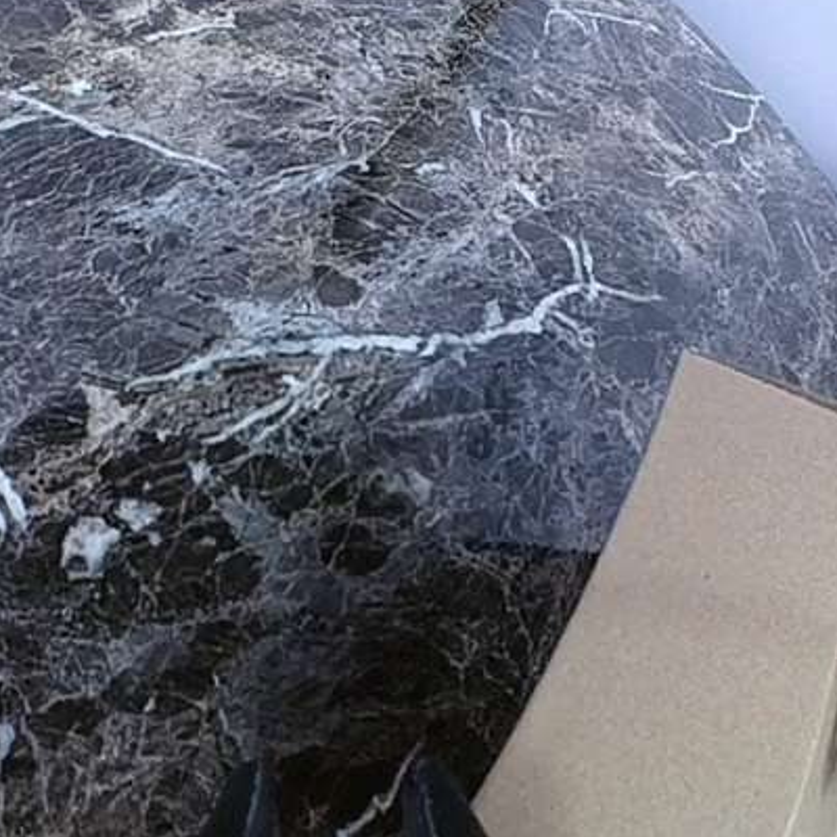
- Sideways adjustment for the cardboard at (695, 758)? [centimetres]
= right: 5.6
